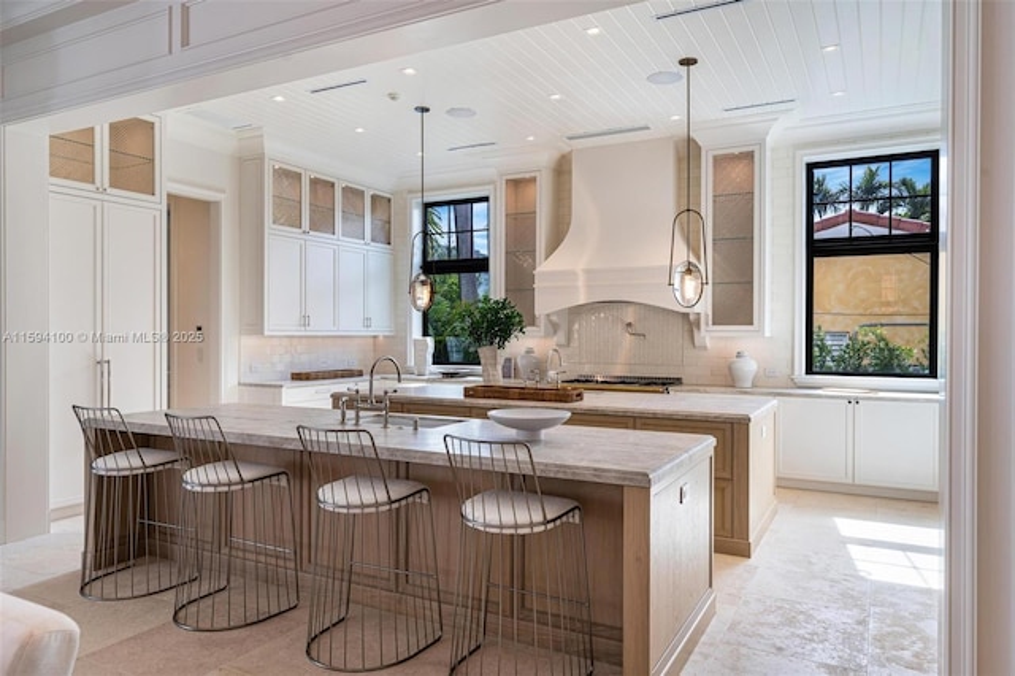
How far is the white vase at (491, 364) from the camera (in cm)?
533.6
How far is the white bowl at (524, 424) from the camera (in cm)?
292.4
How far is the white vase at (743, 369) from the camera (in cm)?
595.3
